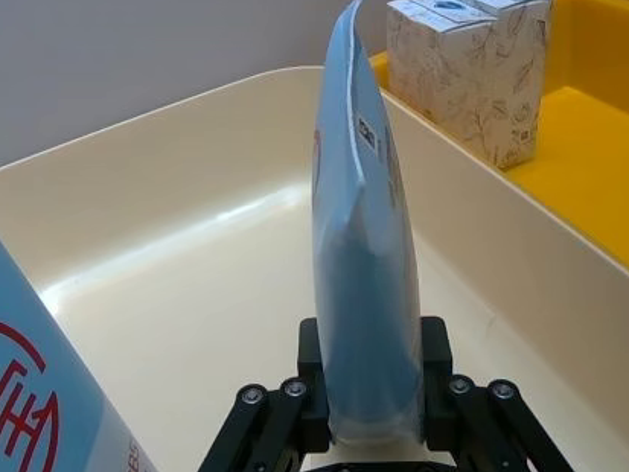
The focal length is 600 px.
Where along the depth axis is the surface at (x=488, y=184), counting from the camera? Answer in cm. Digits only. 24.1
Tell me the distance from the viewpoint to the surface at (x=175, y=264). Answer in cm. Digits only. 36.2
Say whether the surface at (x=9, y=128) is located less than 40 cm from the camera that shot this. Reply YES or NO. YES
